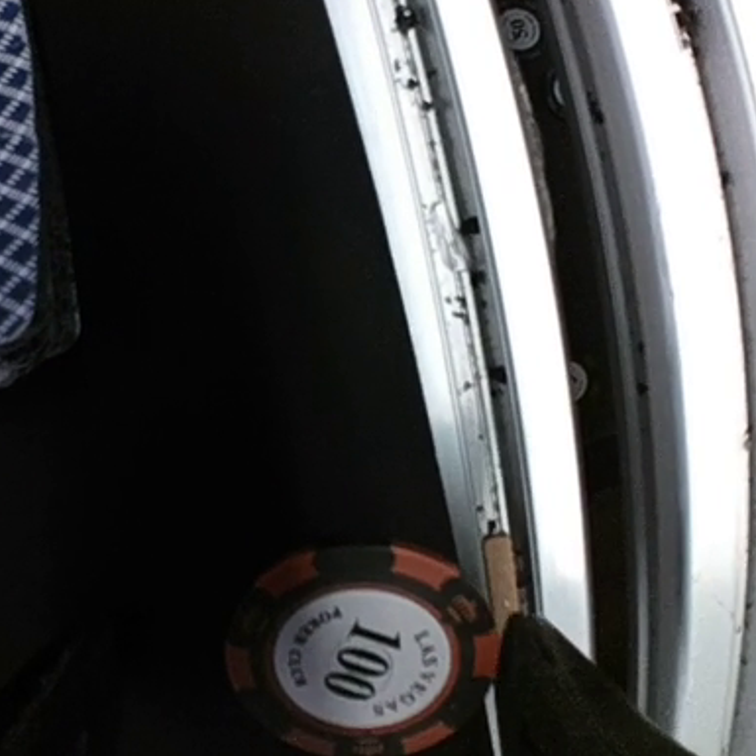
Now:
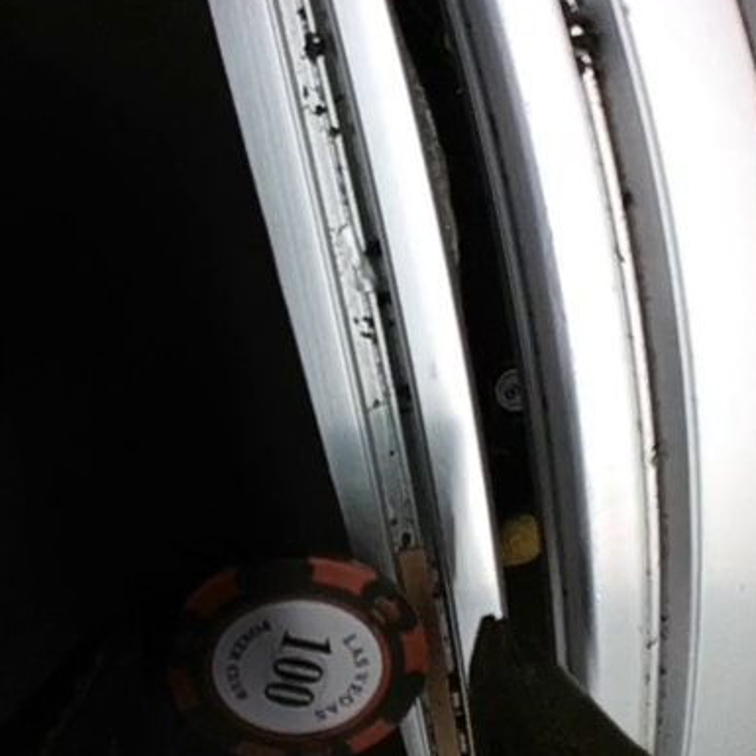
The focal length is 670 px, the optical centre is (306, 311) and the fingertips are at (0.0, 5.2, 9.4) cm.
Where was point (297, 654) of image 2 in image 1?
[365, 645]
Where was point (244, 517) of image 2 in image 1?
[329, 502]
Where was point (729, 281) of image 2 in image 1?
out of view
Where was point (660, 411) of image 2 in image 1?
[755, 394]
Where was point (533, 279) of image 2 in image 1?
[636, 257]
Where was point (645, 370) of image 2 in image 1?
[741, 351]
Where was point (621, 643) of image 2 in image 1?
[711, 629]
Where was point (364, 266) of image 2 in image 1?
[457, 243]
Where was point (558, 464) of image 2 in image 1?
[656, 447]
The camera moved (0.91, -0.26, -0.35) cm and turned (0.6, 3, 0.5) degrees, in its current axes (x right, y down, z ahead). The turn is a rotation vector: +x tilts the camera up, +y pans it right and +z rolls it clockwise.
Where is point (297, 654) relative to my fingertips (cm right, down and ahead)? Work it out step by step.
In image 1: (365, 645)
Lens distortion: too large to triangulate
Depth by eye ≈ 8.9 cm
Right of the camera ≈ -0.1 cm
Down from the camera ≈ 5.0 cm
Offset = (right, down, depth) - fingertips = (-0.1, 5.0, 8.9) - (0.0, 5.2, 9.4) = (-0.1, -0.2, -0.5) cm
Between the fingers? yes
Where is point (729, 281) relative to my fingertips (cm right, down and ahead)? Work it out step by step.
In image 1: out of view, so can't triangulate
Depth by eye ≈ 8.2 cm
Right of the camera ≈ 6.0 cm
Down from the camera ≈ -0.4 cm
Offset = (right, down, depth) - fingertips = (6.0, -0.4, 8.2) - (0.0, 5.2, 9.4) = (6.0, -5.6, -1.2) cm
Between the fingers? no
